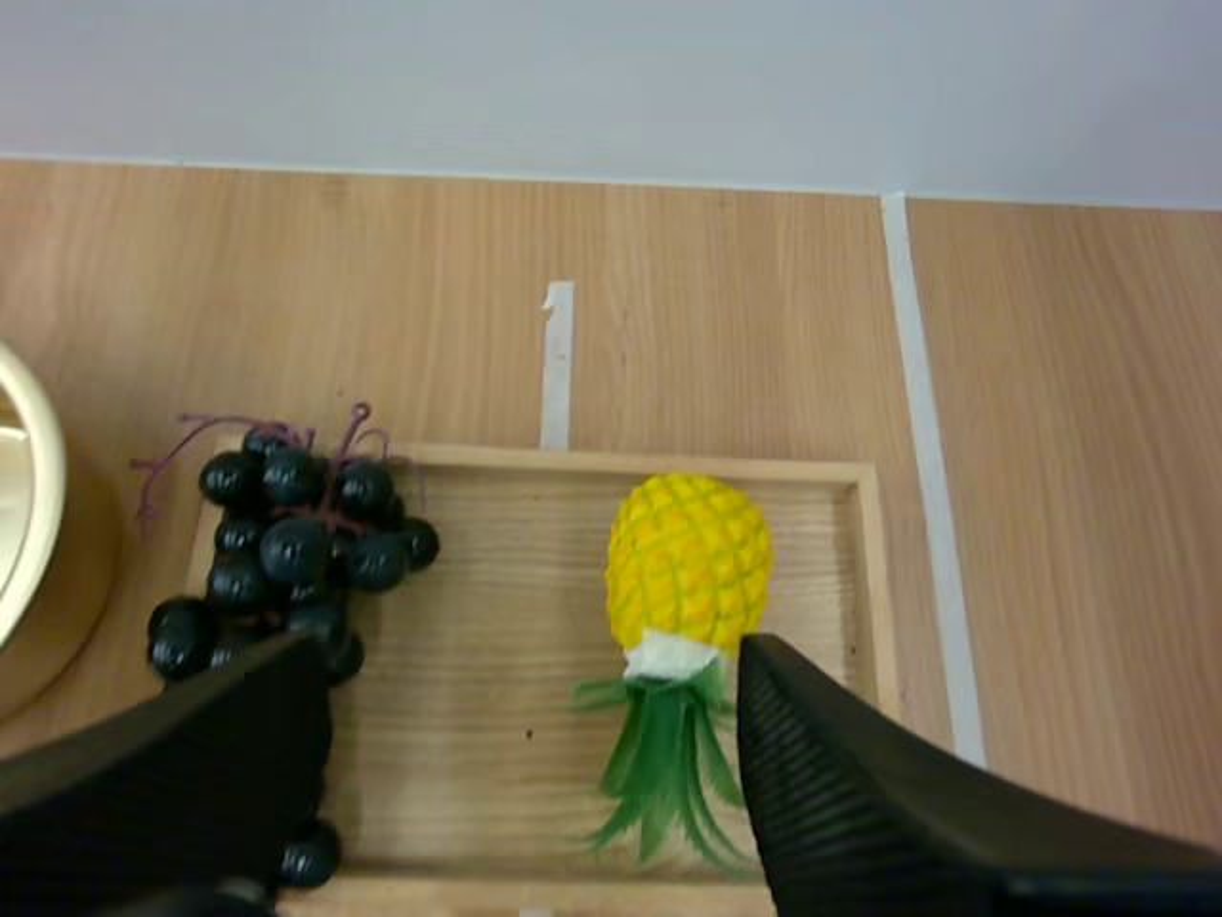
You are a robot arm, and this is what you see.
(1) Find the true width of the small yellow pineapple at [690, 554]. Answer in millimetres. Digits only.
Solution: 54
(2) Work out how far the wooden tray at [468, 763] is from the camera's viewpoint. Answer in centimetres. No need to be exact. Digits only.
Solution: 27
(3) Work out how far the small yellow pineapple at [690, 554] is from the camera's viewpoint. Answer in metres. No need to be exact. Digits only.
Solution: 0.24
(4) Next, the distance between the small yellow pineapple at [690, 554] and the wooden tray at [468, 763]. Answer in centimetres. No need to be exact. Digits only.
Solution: 11
